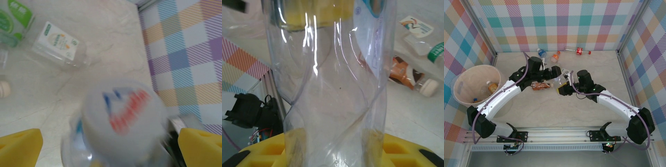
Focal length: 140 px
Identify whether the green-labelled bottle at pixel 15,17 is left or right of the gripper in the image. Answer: Left
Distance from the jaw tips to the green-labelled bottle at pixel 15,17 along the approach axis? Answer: 223 mm
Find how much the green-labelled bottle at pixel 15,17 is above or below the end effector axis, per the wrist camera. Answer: Up: 73 mm
